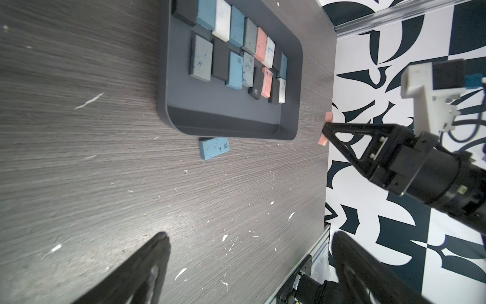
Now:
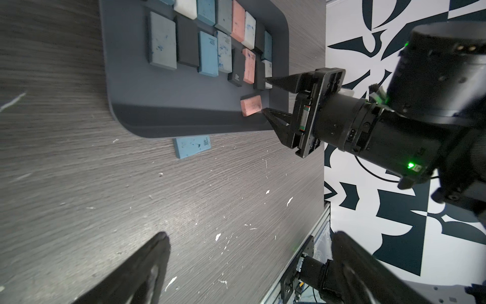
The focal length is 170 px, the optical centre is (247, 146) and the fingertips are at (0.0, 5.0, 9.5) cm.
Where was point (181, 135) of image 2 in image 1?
[209, 136]
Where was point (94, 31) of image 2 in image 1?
[155, 51]
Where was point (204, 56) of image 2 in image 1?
[231, 72]
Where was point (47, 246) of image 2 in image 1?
[96, 217]
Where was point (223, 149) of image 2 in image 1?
[237, 157]
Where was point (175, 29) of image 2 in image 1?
[212, 49]
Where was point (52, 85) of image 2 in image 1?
[120, 89]
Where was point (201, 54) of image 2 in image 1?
[229, 70]
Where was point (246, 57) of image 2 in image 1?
[264, 75]
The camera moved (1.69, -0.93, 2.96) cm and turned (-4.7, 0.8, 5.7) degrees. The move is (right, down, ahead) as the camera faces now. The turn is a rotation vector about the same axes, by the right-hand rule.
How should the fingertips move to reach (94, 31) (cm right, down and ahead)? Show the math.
In image 1: (155, 51)
Lens distortion: small
With the camera's turn undone = (155, 51) rotated by (4.7, -0.8, -5.7) degrees = (137, 41)
Disparity in x = 137 - 94 = 43 px
Pixels from centre = 137 - 247 = -110 px
Depth = (focal length * move right - pixels from centre * move ahead) / disparity = (170 * 1.69 - (-110) * 2.96) / 43 = (287.3 - (-325.6)) / 43 = 612.9 / 43 = 14.3 cm
Right of the camera ≈ -12.9 cm
Down from the camera ≈ -9.1 cm
From the fingertips = (right, down, depth) - fingertips = (-12.9, -9.1, 14.3) - (0.0, 5.0, 9.5) = (-12.9, -14.1, 4.8) cm
Would closing now pinch that exact spot? no
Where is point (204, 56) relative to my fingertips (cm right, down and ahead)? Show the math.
In image 1: (231, 72)
Lens distortion: small, but non-square pixels can throw off triangulation
Estimated depth ≈ 20.9 cm
Right of the camera ≈ -5.3 cm
Down from the camera ≈ -10.4 cm
From the fingertips = (right, down, depth) - fingertips = (-5.3, -10.4, 20.9) - (0.0, 5.0, 9.5) = (-5.3, -15.4, 11.4) cm
Would closing now pinch that exact spot? no
